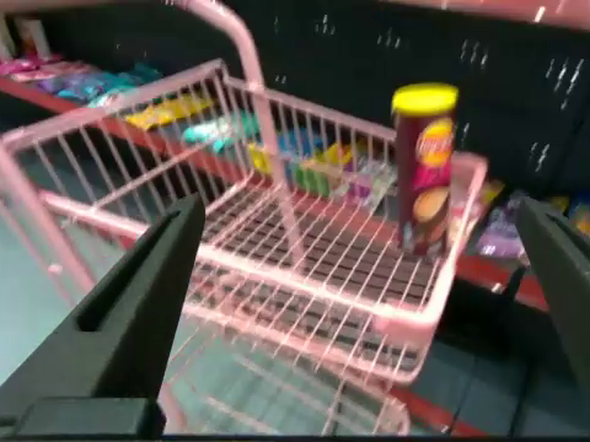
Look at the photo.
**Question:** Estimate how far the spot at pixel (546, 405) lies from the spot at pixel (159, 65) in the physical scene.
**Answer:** Approximately 142.3 centimeters.

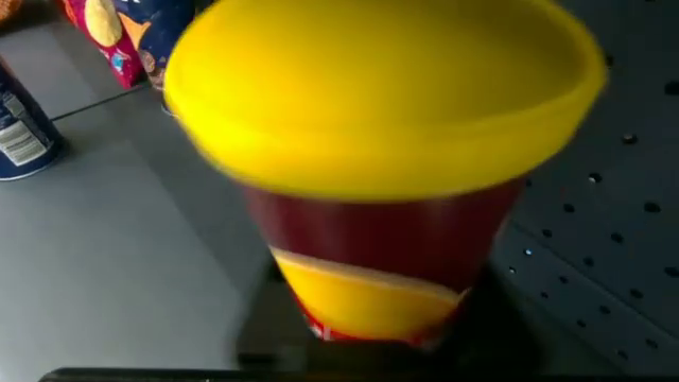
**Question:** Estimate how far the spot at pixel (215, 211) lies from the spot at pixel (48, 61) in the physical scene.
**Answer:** Approximately 34.2 centimeters.

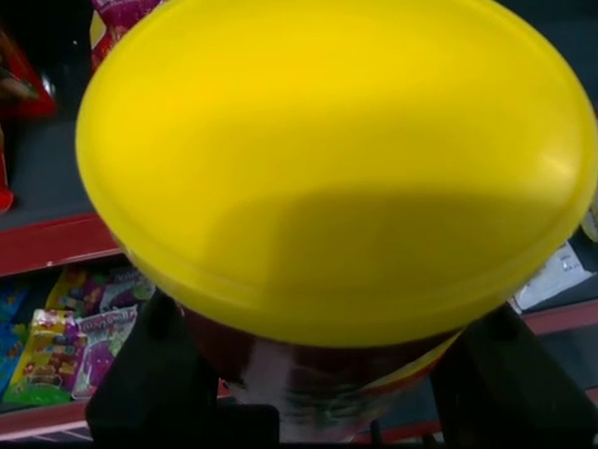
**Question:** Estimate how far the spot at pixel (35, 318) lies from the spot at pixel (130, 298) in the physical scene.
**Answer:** Approximately 16.4 centimeters.

